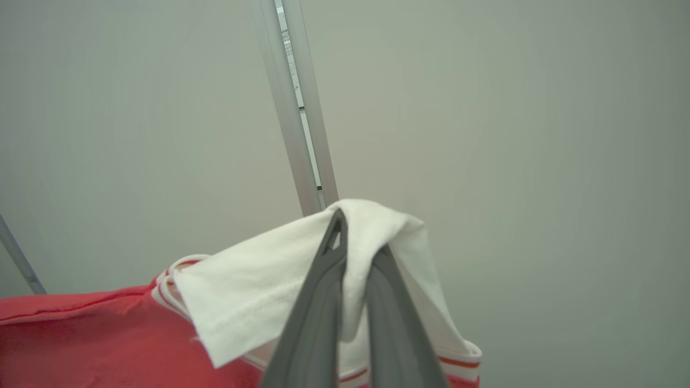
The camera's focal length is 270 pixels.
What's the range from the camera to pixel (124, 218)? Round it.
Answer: Pixel (124, 218) sits about 0.58 m away.
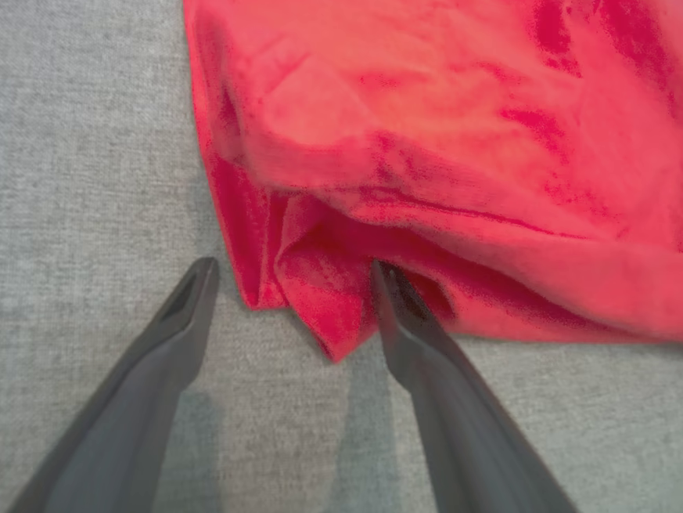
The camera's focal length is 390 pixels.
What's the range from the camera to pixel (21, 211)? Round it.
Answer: Pixel (21, 211) sits about 0.08 m away.
